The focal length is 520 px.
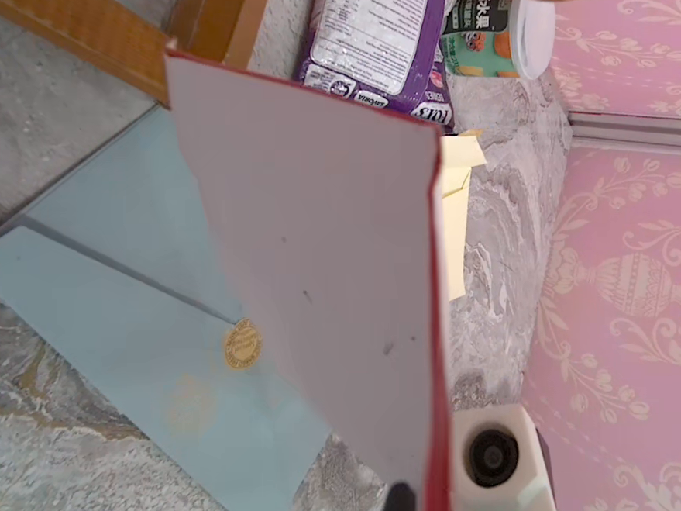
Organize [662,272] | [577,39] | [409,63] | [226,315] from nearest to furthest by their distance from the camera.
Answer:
1. [226,315]
2. [409,63]
3. [577,39]
4. [662,272]

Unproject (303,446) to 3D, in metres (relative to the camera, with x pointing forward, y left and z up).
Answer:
(0.334, 0.019, -0.107)

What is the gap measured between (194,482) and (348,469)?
13.4 centimetres

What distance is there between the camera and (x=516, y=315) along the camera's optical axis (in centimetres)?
61.7

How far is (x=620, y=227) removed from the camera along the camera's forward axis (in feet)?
2.279

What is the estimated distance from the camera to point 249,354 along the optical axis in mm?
285

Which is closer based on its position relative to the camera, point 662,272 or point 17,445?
point 17,445

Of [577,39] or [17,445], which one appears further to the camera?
[577,39]

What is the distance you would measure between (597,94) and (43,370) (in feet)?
2.243

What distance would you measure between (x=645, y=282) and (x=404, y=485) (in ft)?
2.308

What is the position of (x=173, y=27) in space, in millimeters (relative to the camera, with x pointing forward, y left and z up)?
(211, 64, 85)

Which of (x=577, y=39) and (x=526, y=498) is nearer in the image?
(x=526, y=498)

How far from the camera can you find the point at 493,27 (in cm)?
33.5

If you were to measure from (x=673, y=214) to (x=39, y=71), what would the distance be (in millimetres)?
731

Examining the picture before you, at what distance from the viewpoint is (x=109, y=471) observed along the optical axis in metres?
0.239

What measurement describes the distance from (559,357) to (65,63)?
0.694 meters

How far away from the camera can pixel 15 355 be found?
0.662ft

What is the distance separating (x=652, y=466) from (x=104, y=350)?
0.671m

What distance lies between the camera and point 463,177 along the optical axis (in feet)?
1.461

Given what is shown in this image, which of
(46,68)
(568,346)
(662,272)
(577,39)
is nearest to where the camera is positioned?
(46,68)

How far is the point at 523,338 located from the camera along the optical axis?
65.1cm

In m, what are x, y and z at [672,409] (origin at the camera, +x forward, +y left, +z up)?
(0.626, -0.426, -0.184)

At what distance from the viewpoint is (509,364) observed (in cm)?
62.3
